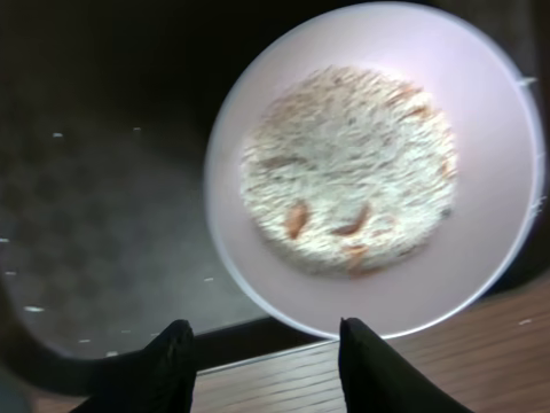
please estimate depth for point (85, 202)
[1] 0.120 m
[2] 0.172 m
2
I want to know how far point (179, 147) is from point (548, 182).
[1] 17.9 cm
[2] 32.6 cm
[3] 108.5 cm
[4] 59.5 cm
1
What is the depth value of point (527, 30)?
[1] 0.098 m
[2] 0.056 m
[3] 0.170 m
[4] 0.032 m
3
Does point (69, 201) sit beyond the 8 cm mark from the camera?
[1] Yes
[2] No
1
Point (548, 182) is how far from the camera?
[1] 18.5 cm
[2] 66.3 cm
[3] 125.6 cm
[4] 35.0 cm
1
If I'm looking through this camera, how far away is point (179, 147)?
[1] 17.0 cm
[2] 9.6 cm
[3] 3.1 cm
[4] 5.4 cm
1
